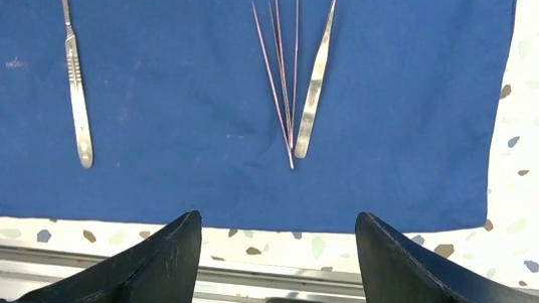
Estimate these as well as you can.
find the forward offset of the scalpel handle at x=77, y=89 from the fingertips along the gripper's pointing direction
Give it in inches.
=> 6.8 in.
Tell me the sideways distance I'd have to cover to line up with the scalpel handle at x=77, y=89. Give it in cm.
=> Left: 16.3 cm.
